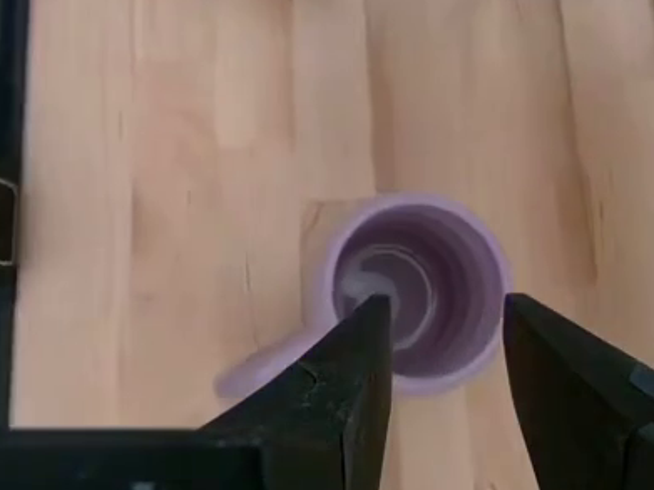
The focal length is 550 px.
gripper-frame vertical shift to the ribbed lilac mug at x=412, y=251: Down 69 mm.
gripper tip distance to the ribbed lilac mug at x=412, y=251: 201 mm.
